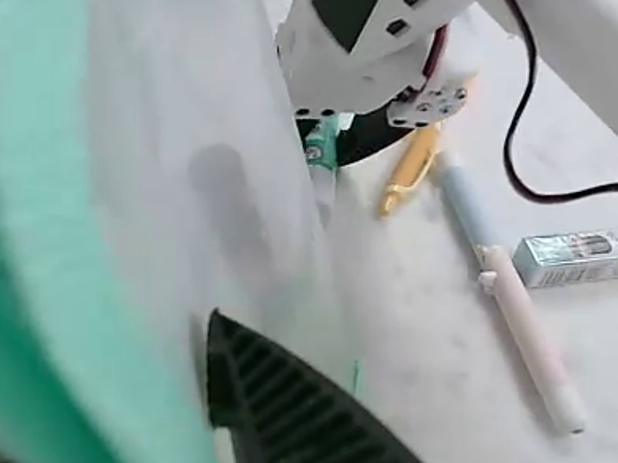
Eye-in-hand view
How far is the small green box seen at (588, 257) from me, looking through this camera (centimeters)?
Around 31 centimeters.
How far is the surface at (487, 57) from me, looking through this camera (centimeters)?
Around 42 centimeters.
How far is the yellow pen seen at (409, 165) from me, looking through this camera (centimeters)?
Around 35 centimeters.
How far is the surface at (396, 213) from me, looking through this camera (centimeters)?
Around 33 centimeters.
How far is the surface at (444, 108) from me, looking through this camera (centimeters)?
Around 29 centimeters.
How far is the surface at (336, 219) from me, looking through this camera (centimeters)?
Around 33 centimeters.
